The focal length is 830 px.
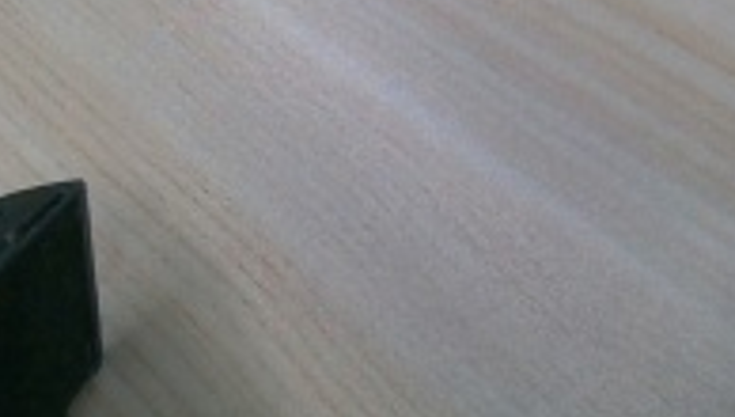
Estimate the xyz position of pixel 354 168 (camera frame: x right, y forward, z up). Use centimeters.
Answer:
(-0.2, 10.9, 0.5)

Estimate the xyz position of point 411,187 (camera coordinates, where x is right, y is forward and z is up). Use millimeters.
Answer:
(6, 108, 3)

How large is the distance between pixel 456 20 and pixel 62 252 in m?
0.07

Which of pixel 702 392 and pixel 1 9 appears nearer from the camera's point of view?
pixel 702 392

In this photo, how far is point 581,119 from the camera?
0.11 m

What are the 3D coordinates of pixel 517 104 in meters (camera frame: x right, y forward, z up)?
(0.021, 0.112, 0.014)

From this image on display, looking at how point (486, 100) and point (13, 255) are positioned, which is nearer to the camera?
point (13, 255)

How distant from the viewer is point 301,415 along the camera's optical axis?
0.10 meters

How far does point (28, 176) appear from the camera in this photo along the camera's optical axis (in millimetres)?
111

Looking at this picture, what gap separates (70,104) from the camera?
115 millimetres

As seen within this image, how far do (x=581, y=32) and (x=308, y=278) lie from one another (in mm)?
53

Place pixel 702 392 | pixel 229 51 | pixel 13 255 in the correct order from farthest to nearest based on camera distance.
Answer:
1. pixel 229 51
2. pixel 702 392
3. pixel 13 255

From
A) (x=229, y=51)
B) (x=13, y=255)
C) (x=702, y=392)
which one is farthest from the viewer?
(x=229, y=51)

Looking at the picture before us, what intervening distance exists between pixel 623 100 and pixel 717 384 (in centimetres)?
3.9

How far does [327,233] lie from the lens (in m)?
0.11

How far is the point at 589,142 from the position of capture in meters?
0.11

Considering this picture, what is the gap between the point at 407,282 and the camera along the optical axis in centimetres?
10.3

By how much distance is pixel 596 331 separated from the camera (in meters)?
0.10

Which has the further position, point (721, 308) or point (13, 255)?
point (721, 308)

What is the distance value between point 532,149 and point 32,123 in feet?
0.22

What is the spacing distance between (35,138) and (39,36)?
17mm

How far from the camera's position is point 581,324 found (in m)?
0.10

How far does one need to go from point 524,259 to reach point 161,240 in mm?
46
